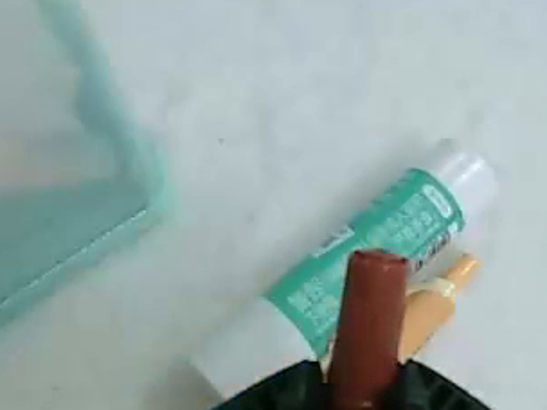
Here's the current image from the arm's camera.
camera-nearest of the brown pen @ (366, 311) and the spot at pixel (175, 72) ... The brown pen @ (366, 311)
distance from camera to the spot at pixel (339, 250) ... 19.2 cm
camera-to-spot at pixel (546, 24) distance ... 23.1 cm
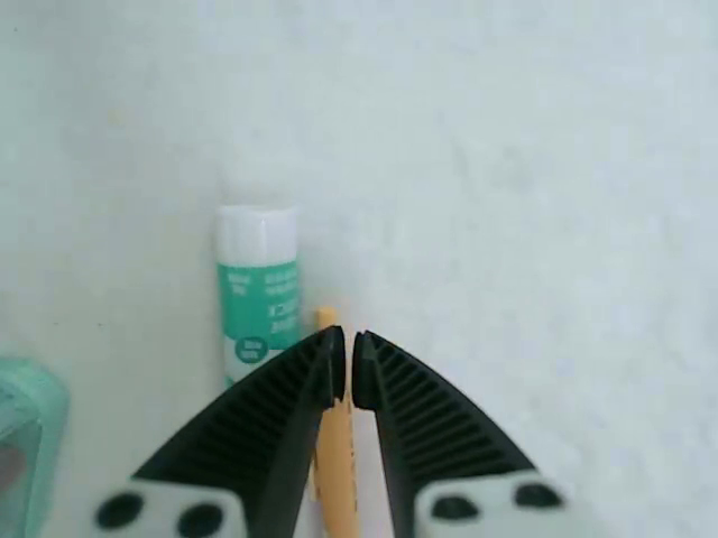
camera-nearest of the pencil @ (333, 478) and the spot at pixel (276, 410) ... The spot at pixel (276, 410)
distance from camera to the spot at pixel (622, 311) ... 14.5 cm
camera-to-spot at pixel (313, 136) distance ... 13.9 cm
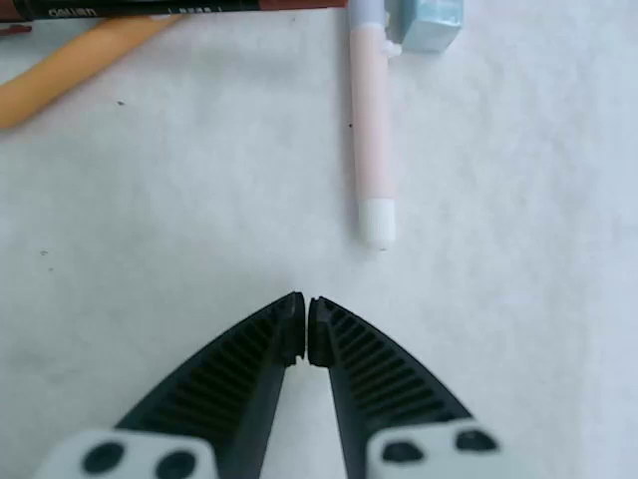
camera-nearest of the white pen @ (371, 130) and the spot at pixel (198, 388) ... The spot at pixel (198, 388)
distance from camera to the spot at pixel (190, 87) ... 15.7 cm
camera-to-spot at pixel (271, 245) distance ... 15.4 cm
